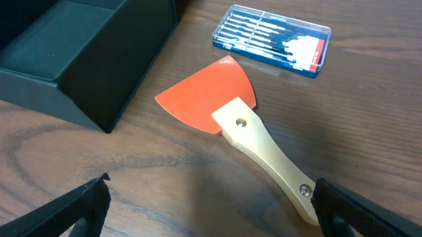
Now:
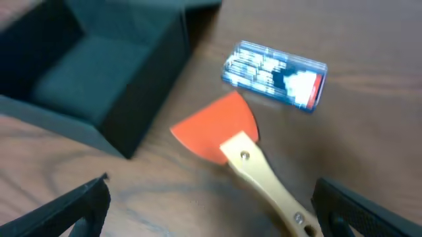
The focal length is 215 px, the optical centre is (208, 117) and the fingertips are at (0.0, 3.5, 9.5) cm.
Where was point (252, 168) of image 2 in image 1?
[250, 136]
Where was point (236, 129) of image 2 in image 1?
[230, 95]
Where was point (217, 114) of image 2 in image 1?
[209, 80]
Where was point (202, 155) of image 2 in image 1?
[192, 124]
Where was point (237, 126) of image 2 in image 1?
[231, 93]
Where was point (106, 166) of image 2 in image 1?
[81, 142]
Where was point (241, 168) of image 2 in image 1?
[236, 138]
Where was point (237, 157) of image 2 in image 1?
[232, 125]
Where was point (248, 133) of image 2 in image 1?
[245, 99]
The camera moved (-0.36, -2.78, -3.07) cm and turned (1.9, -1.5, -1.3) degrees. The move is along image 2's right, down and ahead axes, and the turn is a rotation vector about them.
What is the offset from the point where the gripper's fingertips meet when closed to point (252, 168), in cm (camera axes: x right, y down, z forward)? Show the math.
Match in image 1: (250, 136)
Lens distortion: small
Without the rotation = (250, 136) rotated by (-1.9, 1.5, 1.3) degrees = (256, 144)
Disparity in y = 144 - 168 = -24 px
Pixels from centre = 144 - 117 = 27 px
Depth = (focal length · move down - pixels from centre · move ahead) / disparity = (215 · (-2.78) - 27 · (-3.07)) / (-24) = (-597.7 - (-82.89)) / (-24) = -514.81 / (-24) = 21.5 cm
Right of the camera = (x - centre x) · depth / focal length = (252 - 208) · 21.5 / 215 = 4.4 cm
Down from the camera = (y - centre y) · depth / focal length = (168 - 117) · 21.5 / 215 = 5.1 cm
From the fingertips = (right, down, depth) - fingertips = (4.4, 5.1, 21.5) - (0.0, 3.5, 9.5) = (4.4, 1.6, 12.0) cm
Between the fingers? no
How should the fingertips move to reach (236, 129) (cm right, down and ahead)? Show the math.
Match in image 1: (230, 95)
Lens distortion: small
Without the rotation = (230, 95) rotated by (-1.9, 1.5, 1.3) degrees = (236, 103)
Disparity in y = 103 - 129 = -26 px
Pixels from centre = 103 - 117 = -14 px
Depth = (focal length · move down - pixels from centre · move ahead) / disparity = (215 · (-2.78) - (-14) · (-3.07)) / (-26) = (-597.7 - 42.98) / (-26) = -640.68 / (-26) = 24.6 cm
Right of the camera = (x - centre x) · depth / focal length = (236 - 208) · 24.6 / 215 = 3.2 cm
Down from the camera = (y - centre y) · depth / focal length = (129 - 117) · 24.6 / 215 = 1.4 cm
From the fingertips = (right, down, depth) - fingertips = (3.2, 1.4, 24.6) - (0.0, 3.5, 9.5) = (3.2, -2.1, 15.1) cm
Between the fingers? no
